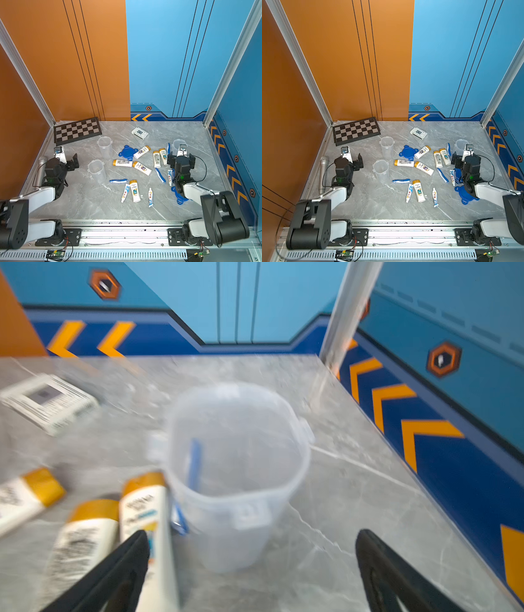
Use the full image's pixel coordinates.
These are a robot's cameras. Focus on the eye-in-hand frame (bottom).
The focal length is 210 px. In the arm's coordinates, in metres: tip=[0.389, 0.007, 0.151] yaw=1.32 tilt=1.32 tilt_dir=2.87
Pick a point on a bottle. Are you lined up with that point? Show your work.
Bottle: pixel (144, 507)
Spot straight below the gripper: (240, 605)
Gap right in the image ≈ -0.094 m
Gap up in the image ≈ 0.062 m
Image right, in the arm's axes = (cos(yaw), sin(yaw)) = (cos(1.32), sin(1.32)) = (0.248, 0.969)
Image up, in the arm's axes = (-sin(yaw), cos(yaw)) = (-0.969, 0.248)
Move = gap right * image right + gap up * image up = -0.094 * (0.248, 0.969) + 0.062 * (-0.969, 0.248) = (-0.083, -0.076) m
Goal = tip + move = (0.389, 0.007) + (-0.083, -0.076) = (0.306, -0.069) m
Distance to move = sqrt((-0.083)^2 + (-0.076)^2) = 0.113 m
Lined up (within 0.02 m)? 0.113 >= 0.02, so no
